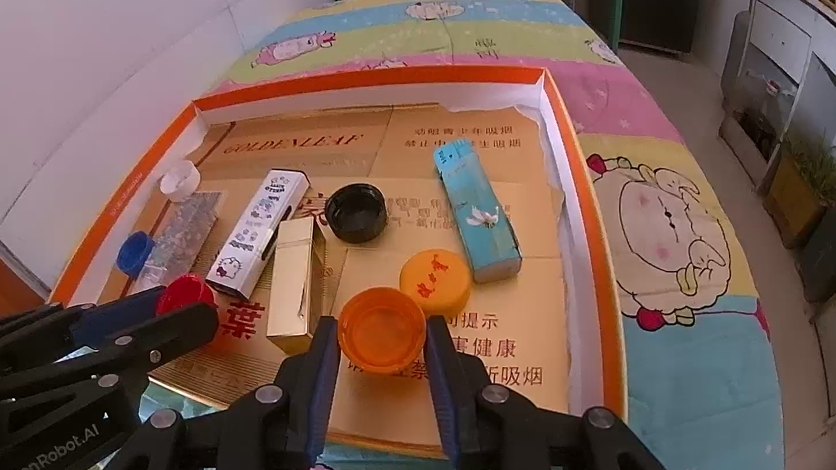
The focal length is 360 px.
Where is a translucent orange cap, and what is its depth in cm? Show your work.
Pixel: (383, 334)
Edge pixels: (381, 286), (381, 375)
Apparent size = 375 − 286 = 89 px
Actual size ≈ 3.1 cm
Distance = focal length × actual size / apparent size = 360 × 3.1 / 89 = 12.5 cm
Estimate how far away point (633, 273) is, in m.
0.140
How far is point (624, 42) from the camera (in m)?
1.401
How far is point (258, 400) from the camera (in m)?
0.076
